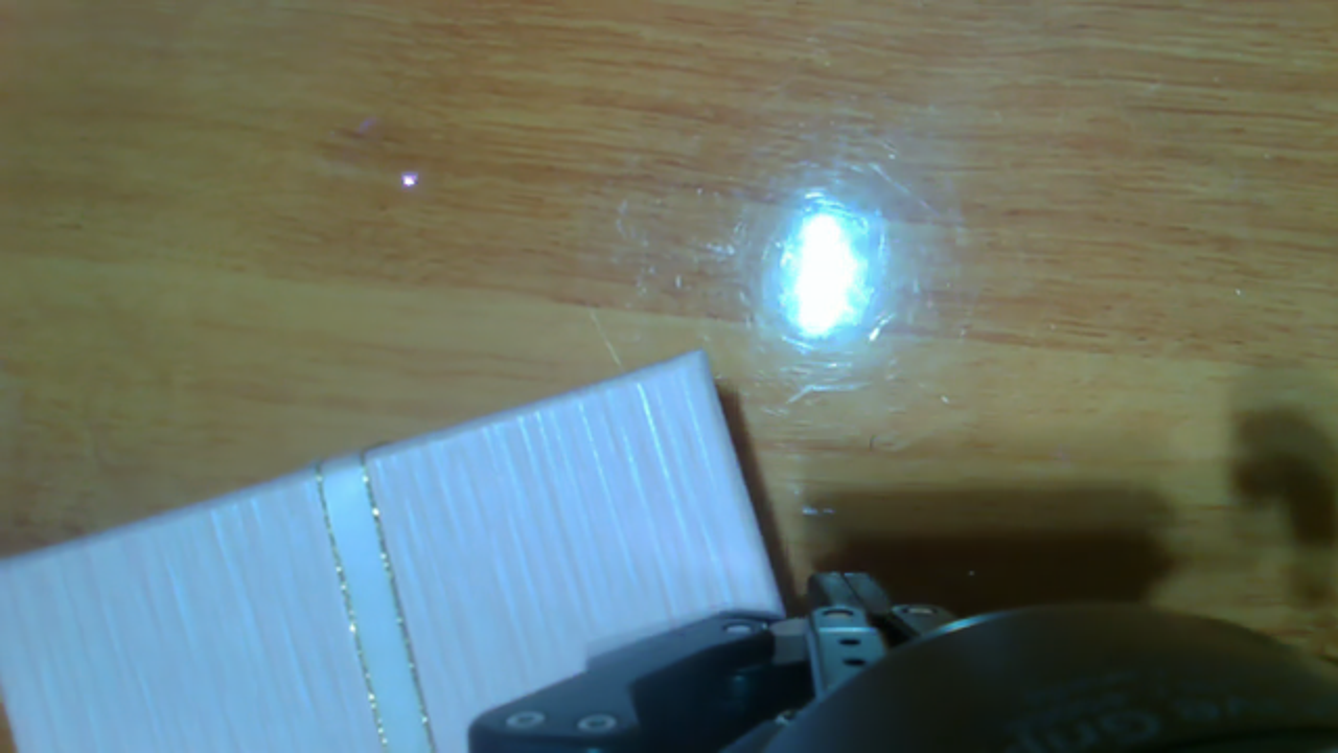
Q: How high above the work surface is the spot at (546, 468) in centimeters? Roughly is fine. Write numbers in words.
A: eight centimetres
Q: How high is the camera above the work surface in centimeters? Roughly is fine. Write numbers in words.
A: twenty-six centimetres
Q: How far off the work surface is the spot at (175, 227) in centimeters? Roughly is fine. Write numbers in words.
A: zero centimetres
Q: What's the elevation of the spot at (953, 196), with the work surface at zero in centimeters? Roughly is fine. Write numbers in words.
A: zero centimetres
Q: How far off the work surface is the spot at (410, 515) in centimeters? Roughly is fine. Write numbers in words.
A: eight centimetres
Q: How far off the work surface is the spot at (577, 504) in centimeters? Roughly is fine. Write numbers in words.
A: eight centimetres
